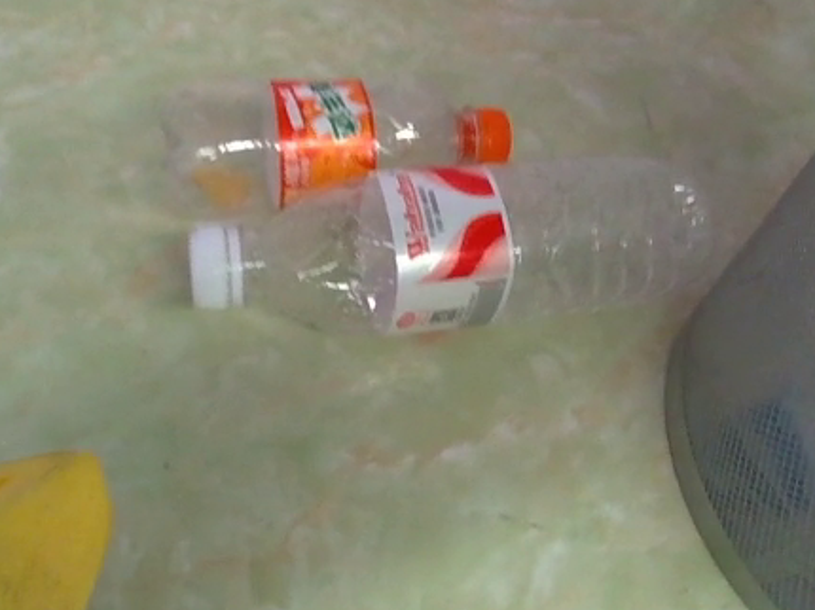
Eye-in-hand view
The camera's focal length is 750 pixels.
After going 450 mm forward, am I still short of the orange label at (325, 127)? True or false? false
Should the hand be moved left or right to match up with the orange label at (325, 127)? left
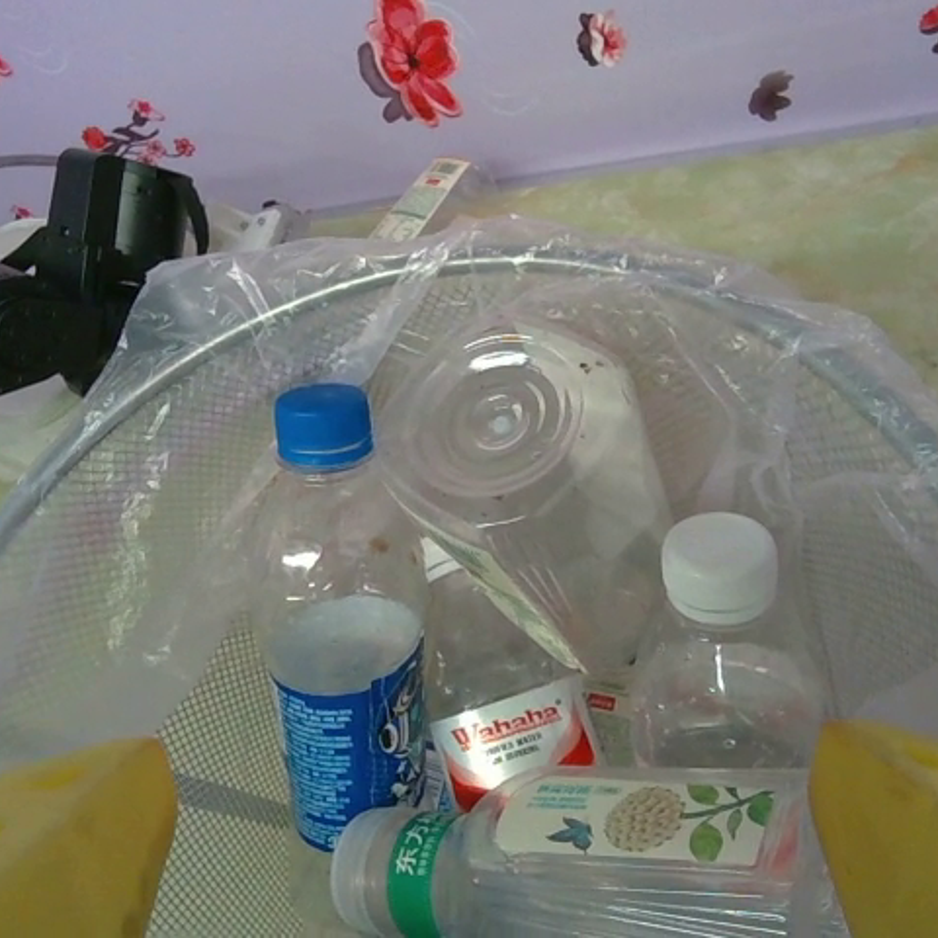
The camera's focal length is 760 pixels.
After going 60 mm forward, am I still short of the bin at (81, 567)? True or false? true
Should the hand be moved left or right to match up with the bin at (81, 567)? left
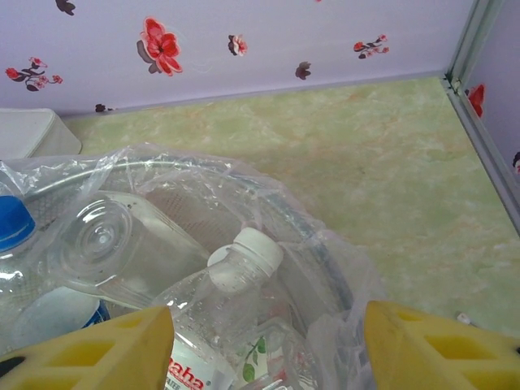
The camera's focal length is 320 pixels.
After going 100 mm forward, am I still short of the white-capped bottle at (243, 260)? True or false? false
Should the hand be moved left or right to match up with the blue-capped bottle at (11, 223)? left
